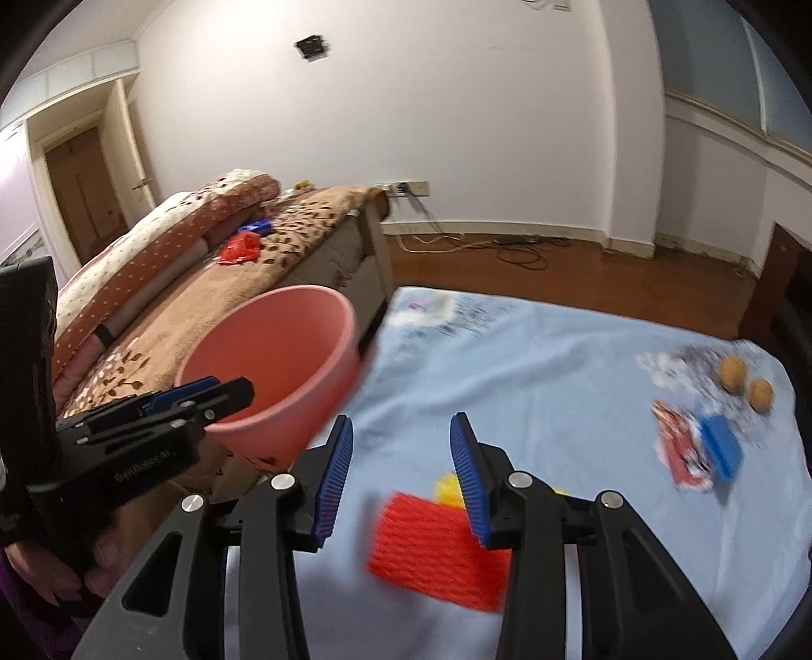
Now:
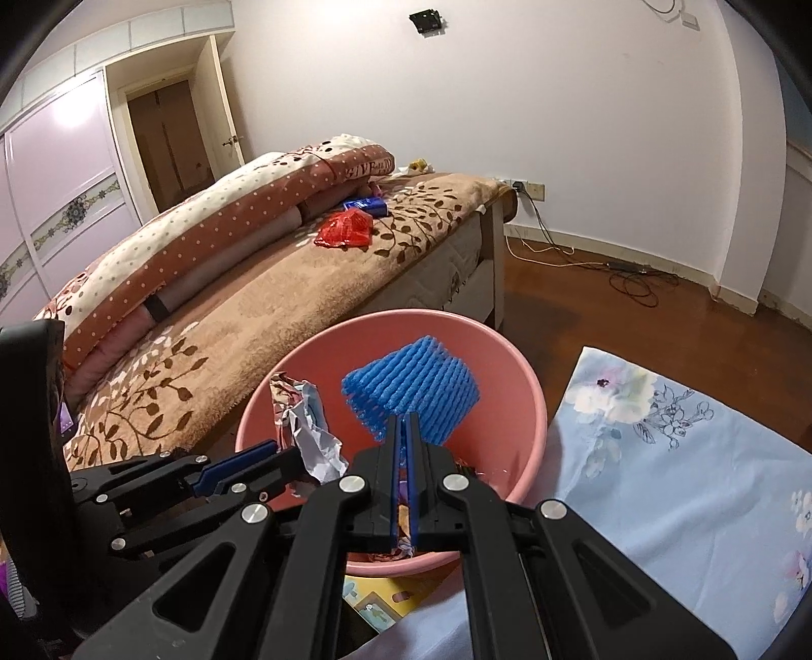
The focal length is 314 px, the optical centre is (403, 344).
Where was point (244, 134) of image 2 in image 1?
[152, 176]
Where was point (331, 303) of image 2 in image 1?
[233, 303]
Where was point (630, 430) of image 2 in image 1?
[433, 330]
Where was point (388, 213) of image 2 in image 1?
[273, 231]
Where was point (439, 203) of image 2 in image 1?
[316, 215]
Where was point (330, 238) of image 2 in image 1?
[230, 258]
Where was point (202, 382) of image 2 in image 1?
[148, 373]
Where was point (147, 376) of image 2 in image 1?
[106, 383]
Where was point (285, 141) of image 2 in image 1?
[189, 178]
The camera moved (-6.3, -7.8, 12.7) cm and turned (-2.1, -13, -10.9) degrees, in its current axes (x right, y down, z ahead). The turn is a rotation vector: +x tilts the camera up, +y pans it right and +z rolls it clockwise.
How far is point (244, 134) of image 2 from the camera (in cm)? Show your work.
Same point in image 1: (152, 176)
Lens distortion: too large to triangulate
Depth ≈ 214.2 cm
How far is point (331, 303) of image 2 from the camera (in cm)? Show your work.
Same point in image 1: (233, 303)
Lens distortion: too large to triangulate
Depth ≈ 39.7 cm
